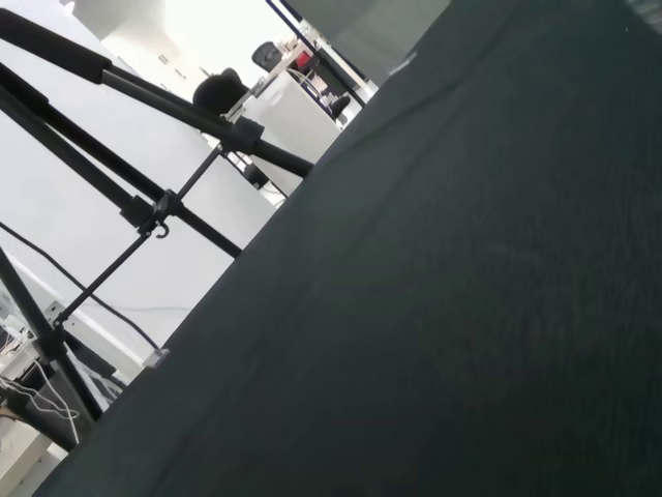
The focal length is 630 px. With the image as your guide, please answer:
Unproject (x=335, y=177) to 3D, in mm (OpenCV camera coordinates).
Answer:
(2, -63, 554)

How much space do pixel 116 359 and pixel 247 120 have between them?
6.240 feet

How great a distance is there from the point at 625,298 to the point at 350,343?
13.1 centimetres

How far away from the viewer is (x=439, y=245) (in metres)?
0.283

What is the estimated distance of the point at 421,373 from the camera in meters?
0.215

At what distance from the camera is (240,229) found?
2717 mm

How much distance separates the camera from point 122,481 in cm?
36.7

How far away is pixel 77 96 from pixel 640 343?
240.0 cm

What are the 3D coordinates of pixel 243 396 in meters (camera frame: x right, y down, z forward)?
(-0.046, 0.075, 0.325)

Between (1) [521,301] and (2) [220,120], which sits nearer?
(1) [521,301]

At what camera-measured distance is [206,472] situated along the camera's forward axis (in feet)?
0.947

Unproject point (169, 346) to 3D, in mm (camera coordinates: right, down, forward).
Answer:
(-142, 84, 546)

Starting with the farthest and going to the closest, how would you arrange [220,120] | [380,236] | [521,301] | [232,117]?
1. [232,117]
2. [220,120]
3. [380,236]
4. [521,301]

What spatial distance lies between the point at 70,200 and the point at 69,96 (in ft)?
1.365

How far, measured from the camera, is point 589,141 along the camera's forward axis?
0.827 feet

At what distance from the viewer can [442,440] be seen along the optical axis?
182mm

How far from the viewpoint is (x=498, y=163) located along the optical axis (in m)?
0.305

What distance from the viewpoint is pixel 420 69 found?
63.5 cm

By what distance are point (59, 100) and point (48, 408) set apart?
57.13 inches

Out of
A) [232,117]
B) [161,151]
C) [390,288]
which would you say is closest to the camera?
[390,288]

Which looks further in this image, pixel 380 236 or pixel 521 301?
pixel 380 236

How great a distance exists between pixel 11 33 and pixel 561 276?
0.681 metres

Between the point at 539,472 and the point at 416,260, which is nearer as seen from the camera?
the point at 539,472
